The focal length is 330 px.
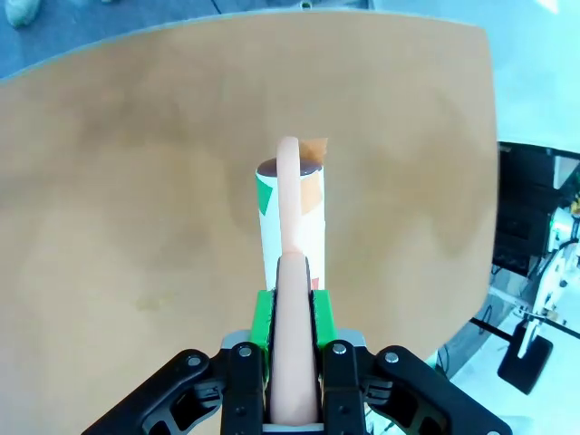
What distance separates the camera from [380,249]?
39.8 centimetres

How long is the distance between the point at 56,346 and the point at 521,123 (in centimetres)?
131.3

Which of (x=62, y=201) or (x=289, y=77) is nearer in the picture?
(x=62, y=201)

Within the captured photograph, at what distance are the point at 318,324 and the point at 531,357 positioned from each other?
7.578 ft

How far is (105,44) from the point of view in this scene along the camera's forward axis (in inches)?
7.47

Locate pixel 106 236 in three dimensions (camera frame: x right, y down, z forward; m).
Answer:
(-0.144, 0.011, 0.232)

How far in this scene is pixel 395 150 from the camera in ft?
1.216

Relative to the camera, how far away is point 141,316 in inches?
10.35

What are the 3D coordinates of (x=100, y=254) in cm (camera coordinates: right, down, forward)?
(-15.0, 2.5, 23.2)

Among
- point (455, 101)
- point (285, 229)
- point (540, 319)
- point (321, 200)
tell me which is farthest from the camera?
point (540, 319)

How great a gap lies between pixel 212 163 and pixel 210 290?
4.53 inches

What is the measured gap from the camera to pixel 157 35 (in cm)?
20.8

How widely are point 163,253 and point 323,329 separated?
7.30 inches

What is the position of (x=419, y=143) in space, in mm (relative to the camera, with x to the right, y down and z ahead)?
(166, -101, 390)

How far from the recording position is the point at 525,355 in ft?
5.454

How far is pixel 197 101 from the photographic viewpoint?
0.241 m

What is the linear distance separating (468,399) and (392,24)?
1.242 feet

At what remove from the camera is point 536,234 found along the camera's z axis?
1.228 metres

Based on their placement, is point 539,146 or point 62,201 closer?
point 62,201

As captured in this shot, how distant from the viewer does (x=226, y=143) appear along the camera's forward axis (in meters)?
0.264

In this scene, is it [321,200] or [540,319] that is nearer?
[321,200]

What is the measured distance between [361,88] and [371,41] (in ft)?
0.187

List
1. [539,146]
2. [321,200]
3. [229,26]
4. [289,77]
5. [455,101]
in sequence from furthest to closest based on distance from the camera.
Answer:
[539,146]
[455,101]
[289,77]
[229,26]
[321,200]
